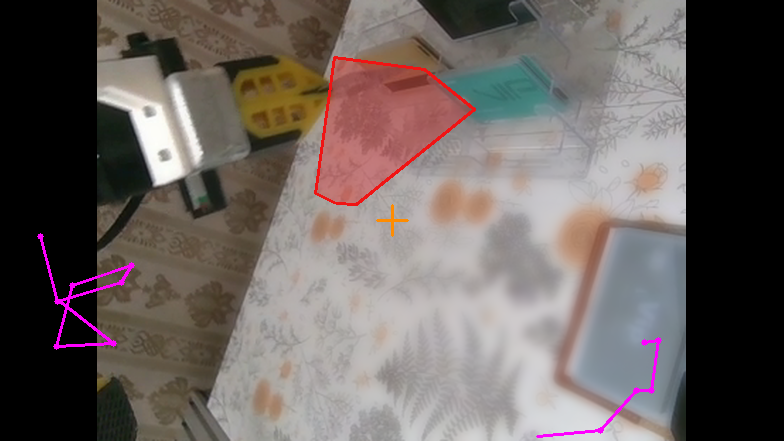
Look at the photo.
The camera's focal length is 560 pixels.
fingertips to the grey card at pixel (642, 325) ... 24 centimetres.
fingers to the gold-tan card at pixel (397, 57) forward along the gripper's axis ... 38 centimetres.
